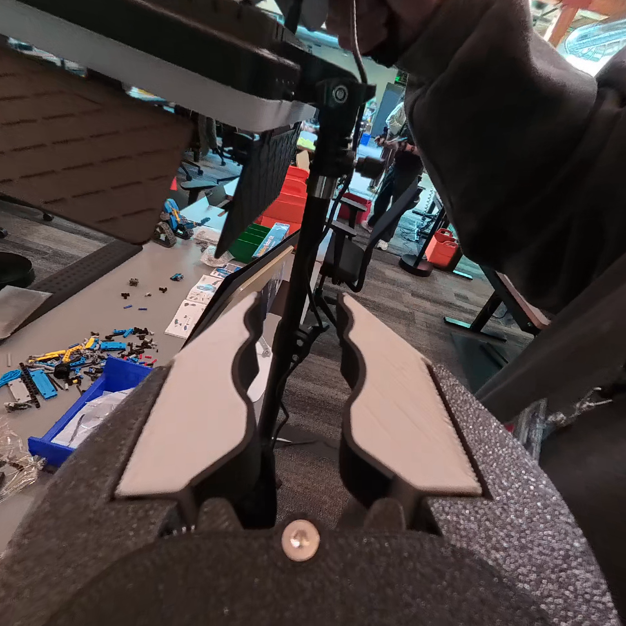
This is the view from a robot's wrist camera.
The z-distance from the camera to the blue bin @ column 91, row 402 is 63.5 cm.
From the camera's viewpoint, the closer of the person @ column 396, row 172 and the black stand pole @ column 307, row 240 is the black stand pole.
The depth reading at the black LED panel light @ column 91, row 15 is 15.1 cm.
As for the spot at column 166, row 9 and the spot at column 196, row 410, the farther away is the spot at column 166, row 9.
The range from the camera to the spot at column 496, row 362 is 255.5 cm.
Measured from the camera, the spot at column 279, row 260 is 73.4 cm away.
